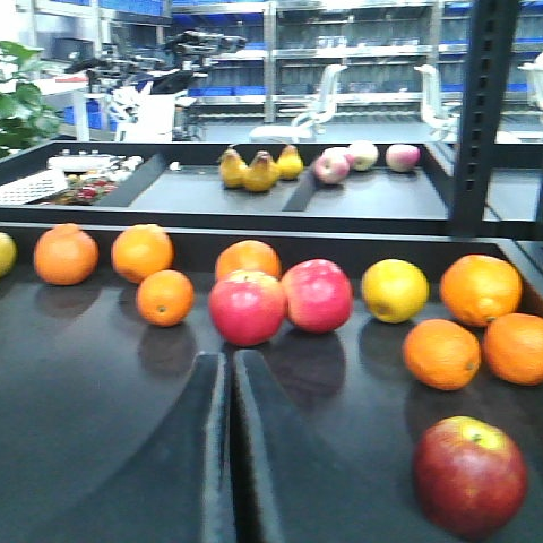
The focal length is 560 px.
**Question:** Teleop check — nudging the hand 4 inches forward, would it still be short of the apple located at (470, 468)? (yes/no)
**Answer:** yes

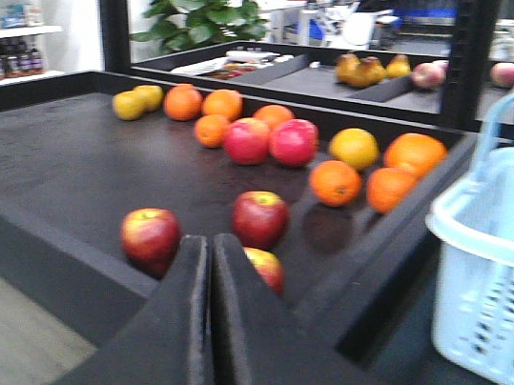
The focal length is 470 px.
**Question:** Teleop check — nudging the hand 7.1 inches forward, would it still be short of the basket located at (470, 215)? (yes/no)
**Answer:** yes

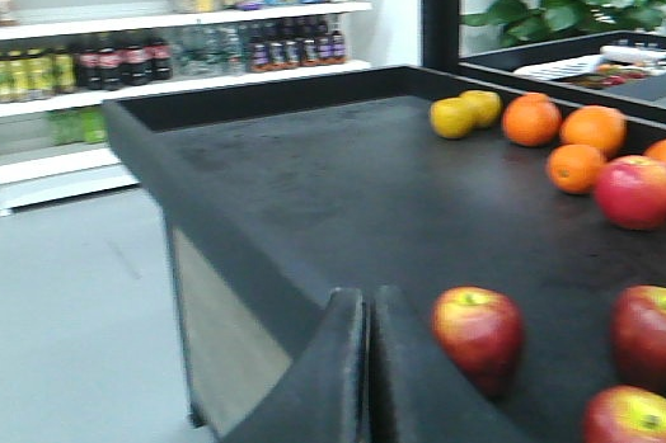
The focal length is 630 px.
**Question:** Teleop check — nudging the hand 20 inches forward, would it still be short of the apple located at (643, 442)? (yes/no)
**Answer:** no

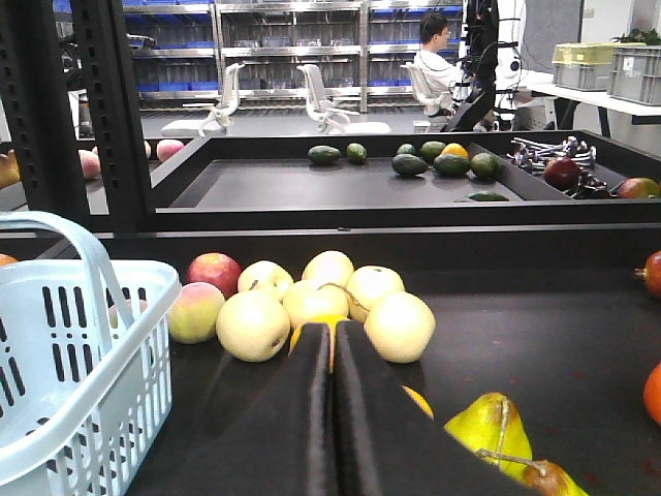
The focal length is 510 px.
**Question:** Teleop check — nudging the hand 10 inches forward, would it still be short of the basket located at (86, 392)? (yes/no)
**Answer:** no

